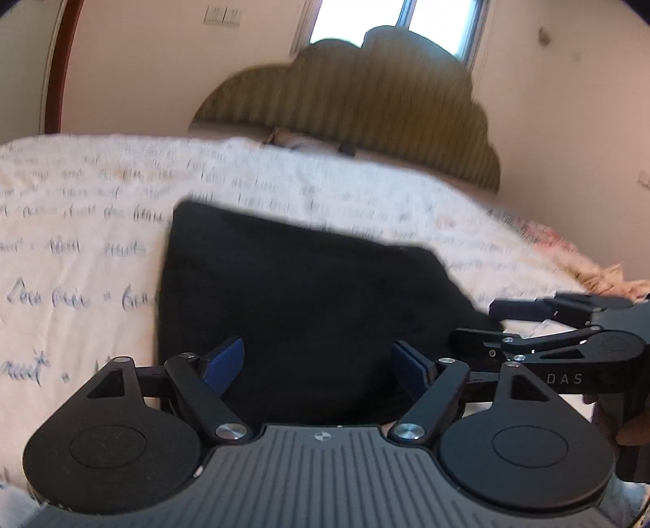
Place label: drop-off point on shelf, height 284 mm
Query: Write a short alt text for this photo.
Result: A robot-style gripper reaches towards a dark piece of cloth lying on a bed with a patterned cover.
Query: Seen from the camera, which is farther off, the spot at (220,138) or the black folded pants at (293,300)? Answer in a sentence.
Result: Of the spot at (220,138) and the black folded pants at (293,300), the more distant from the viewpoint is the spot at (220,138).
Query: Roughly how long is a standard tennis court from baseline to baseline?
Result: A standard tennis court is about 23.77 metres long.
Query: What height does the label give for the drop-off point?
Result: The label gives a height of 284 mm.
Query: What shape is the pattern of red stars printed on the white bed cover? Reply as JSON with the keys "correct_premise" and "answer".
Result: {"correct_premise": false, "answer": "The white bed cover has no red stars; it is printed with handwriting-style lettering."}
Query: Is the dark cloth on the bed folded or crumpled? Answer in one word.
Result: Folded
